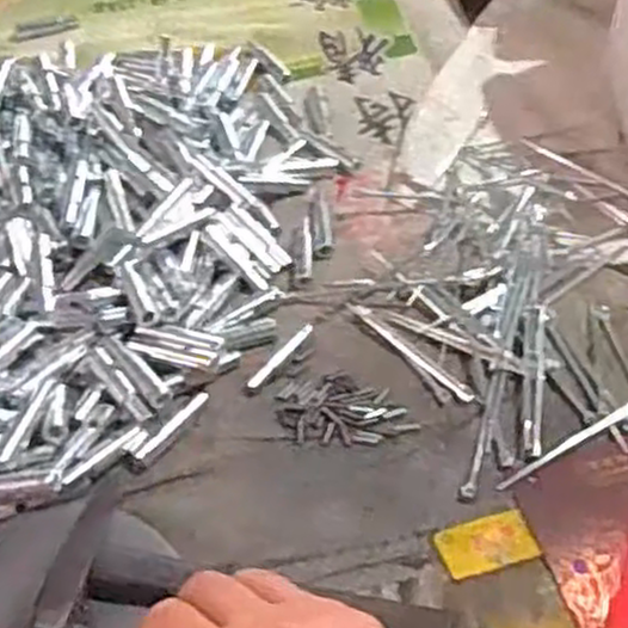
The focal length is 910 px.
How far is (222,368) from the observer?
19.53 inches

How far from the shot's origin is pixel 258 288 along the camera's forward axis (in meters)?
0.53

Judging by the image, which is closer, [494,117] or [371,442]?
[371,442]

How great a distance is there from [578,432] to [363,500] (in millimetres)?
117

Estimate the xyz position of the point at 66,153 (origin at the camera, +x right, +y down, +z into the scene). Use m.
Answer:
(-0.162, -0.105, 0.578)

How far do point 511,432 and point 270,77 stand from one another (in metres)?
0.33

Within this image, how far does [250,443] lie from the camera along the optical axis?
0.47 metres

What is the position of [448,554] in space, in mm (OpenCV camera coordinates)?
(62, 111, 433)

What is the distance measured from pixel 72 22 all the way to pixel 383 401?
411 millimetres

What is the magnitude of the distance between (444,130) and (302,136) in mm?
100

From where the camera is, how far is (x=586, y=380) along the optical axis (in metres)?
0.49

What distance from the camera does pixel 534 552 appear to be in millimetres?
433

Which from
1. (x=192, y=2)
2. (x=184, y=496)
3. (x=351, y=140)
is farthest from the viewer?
(x=192, y=2)

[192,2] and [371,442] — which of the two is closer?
[371,442]

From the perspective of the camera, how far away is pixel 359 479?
459 millimetres

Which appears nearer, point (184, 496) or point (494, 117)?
point (184, 496)

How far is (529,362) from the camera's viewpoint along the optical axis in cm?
49.4

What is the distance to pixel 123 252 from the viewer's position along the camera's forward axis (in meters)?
0.54

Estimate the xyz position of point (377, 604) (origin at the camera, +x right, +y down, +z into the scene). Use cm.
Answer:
(2.8, 12.8, 41.4)

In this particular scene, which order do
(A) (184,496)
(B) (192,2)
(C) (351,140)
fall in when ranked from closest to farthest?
1. (A) (184,496)
2. (C) (351,140)
3. (B) (192,2)

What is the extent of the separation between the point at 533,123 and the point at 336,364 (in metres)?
0.24

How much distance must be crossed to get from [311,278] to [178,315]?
8.5 centimetres

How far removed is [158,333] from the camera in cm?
49.6
